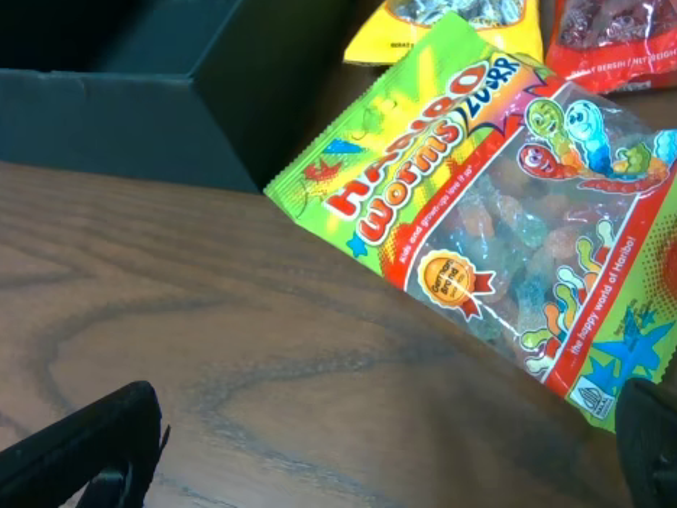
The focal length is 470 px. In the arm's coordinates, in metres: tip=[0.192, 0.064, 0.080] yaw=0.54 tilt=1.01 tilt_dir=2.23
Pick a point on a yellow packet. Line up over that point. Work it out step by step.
Yellow packet: pixel (399, 16)
Where the gripper would land: (426, 475)
Gap right in the picture ≈ -0.003 m
Gap up in the picture ≈ 0.235 m
Picture right, in the arm's axes = (cos(yaw), sin(yaw)) = (cos(0.54), sin(0.54)) = (0.858, 0.514)
Picture up, in the arm's axes = (-sin(yaw), cos(yaw)) = (-0.514, 0.858)
Move = gap right · picture right + gap up · picture up = -0.003 · (0.858, 0.514) + 0.235 · (-0.514, 0.858) = (-0.123, 0.200) m
Target = tip + move = (0.192, 0.064) + (-0.123, 0.200) = (0.069, 0.264) m
Length of the move = √((-0.123)² + 0.200²) = 0.235 m
Already lined up (within 0.02 m)? 0.235 ≥ 0.02, so no
